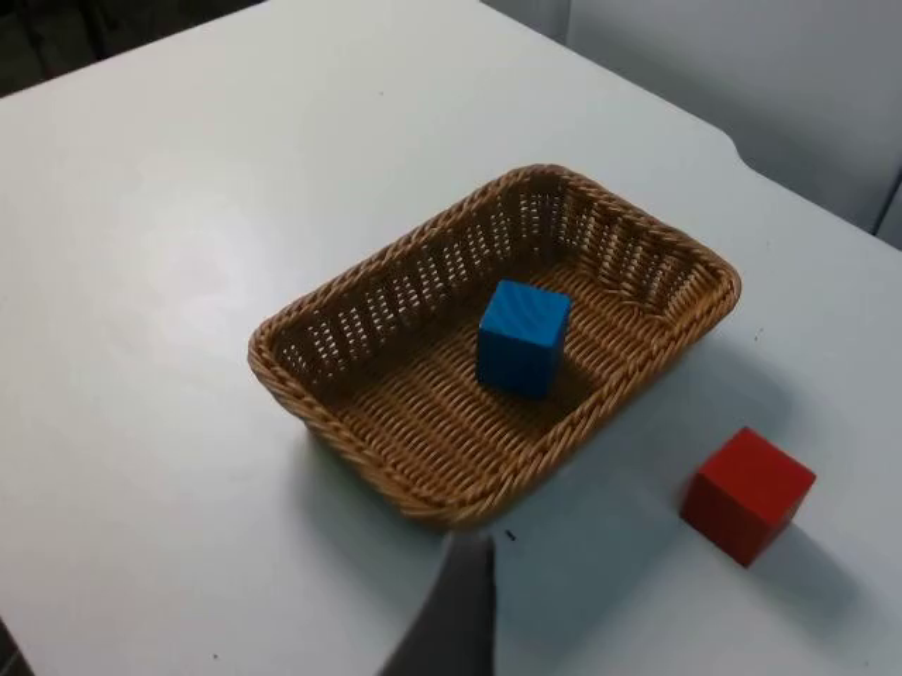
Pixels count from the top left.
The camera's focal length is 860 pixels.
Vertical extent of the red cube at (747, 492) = 50 millimetres
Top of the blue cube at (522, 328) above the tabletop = 64 millimetres
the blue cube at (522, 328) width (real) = 53 millimetres
